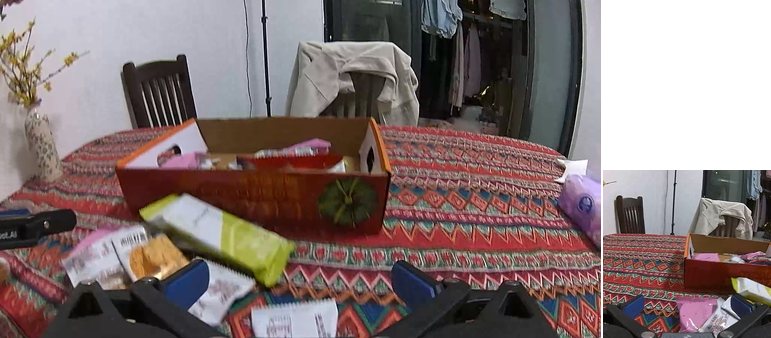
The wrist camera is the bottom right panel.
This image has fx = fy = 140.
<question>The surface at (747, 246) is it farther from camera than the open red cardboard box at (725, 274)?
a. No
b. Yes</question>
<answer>b</answer>
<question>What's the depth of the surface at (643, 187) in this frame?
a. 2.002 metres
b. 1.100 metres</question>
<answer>b</answer>
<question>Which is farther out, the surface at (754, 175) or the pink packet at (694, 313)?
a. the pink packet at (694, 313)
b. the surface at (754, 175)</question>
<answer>b</answer>
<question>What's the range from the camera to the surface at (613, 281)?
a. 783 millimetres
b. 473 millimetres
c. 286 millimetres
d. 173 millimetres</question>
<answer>c</answer>
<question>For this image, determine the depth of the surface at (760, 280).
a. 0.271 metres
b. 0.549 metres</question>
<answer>a</answer>
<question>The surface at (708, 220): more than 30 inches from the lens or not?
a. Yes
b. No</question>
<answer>a</answer>
